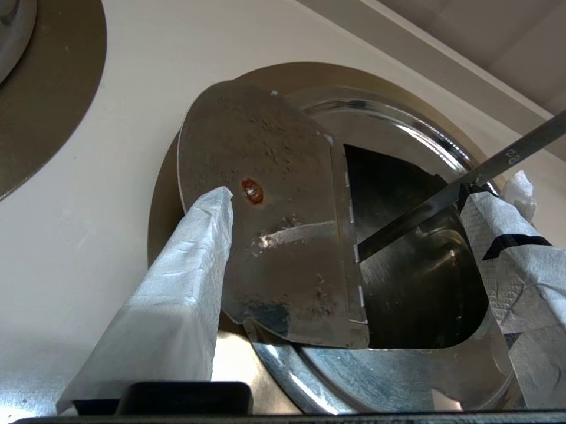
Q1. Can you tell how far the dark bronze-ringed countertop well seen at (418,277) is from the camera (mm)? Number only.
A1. 248

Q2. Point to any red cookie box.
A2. not in this picture

